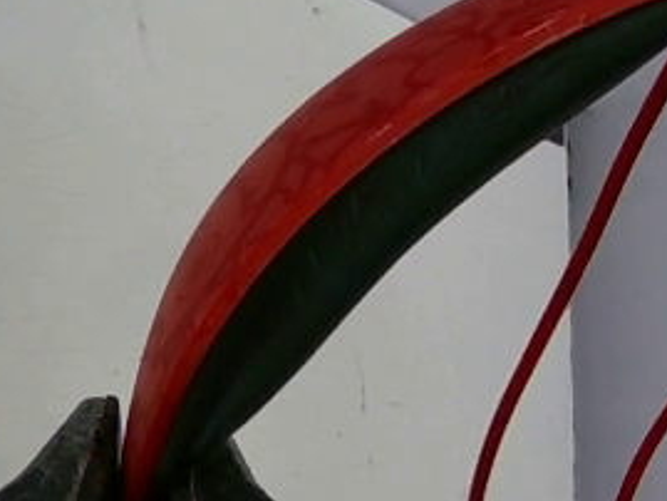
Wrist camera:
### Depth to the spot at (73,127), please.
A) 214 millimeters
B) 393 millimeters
B) 393 millimeters

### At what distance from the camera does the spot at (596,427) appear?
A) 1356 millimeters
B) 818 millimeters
B) 818 millimeters

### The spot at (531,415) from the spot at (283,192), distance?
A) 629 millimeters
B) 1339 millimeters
A) 629 millimeters

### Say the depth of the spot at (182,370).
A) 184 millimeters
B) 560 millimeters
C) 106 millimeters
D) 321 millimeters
C) 106 millimeters

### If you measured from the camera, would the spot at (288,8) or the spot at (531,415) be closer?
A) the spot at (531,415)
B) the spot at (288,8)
B) the spot at (288,8)

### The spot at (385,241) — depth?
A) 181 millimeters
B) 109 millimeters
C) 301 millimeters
B) 109 millimeters

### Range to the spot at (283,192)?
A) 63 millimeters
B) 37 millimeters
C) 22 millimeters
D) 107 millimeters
D) 107 millimeters

